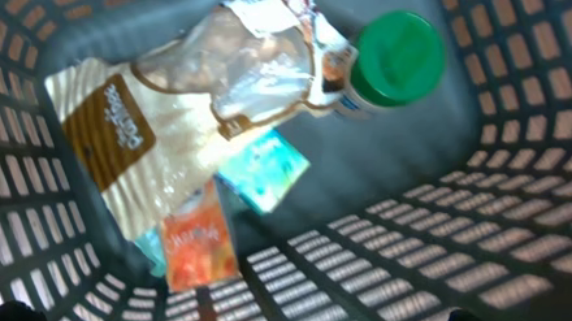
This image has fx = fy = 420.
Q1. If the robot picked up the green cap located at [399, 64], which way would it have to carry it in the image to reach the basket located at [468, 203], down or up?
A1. Down

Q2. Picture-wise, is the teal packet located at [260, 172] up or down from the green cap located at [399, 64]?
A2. Down

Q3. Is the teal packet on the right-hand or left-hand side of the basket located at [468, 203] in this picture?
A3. Left

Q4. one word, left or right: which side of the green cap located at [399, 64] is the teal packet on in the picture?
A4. Left

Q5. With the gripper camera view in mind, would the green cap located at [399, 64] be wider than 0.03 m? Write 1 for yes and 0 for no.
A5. 1

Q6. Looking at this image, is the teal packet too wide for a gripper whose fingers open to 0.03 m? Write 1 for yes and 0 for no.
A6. 1

